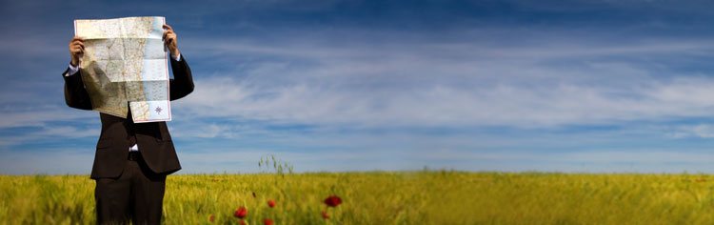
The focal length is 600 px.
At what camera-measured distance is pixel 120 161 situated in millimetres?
5492

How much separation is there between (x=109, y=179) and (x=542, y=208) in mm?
3855

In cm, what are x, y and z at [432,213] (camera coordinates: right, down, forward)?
(56, 75, 447)

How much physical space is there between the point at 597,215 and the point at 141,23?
13.9 ft

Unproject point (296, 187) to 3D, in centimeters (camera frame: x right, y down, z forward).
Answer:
(-68, 84, 673)

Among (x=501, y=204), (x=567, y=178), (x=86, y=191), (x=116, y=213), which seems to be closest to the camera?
(x=501, y=204)

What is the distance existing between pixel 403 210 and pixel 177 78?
2460mm

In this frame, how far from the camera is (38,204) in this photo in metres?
6.82

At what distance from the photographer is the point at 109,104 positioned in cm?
532

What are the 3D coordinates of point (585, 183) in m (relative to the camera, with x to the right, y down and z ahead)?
(2.49, 0.77, 6.55)

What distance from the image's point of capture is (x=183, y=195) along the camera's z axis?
8.28m

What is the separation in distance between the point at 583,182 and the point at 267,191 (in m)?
4.03

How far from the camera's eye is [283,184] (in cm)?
715

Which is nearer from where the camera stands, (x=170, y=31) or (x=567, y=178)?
(x=170, y=31)

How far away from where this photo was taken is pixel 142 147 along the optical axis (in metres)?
5.49

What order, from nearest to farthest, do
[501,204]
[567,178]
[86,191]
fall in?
[501,204] < [567,178] < [86,191]

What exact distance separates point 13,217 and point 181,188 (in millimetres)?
3474

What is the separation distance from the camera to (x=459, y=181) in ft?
15.0

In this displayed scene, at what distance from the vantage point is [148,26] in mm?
5074

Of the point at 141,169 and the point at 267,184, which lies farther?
the point at 267,184

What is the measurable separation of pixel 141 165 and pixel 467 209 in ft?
10.1

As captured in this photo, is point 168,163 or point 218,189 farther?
point 218,189

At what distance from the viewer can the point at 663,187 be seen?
6.86m
